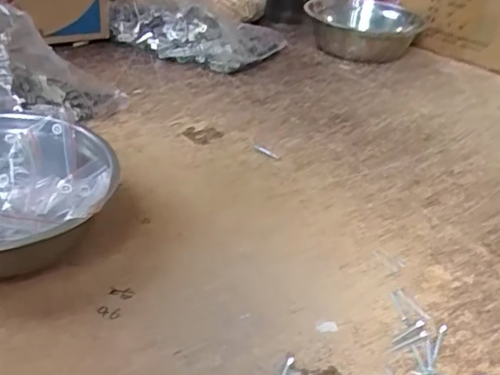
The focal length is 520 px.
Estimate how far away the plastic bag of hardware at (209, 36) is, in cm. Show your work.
Opposite edges: (109, 4), (286, 45)
Real size ≈ 30.0 cm
Apparent size = sqrt((286 - 109)^2 + (45 - 4)^2) = 182 px
Distance from the camera = focal length * real size / apparent size = 520 * 30.0 / 182 = 85.7 cm
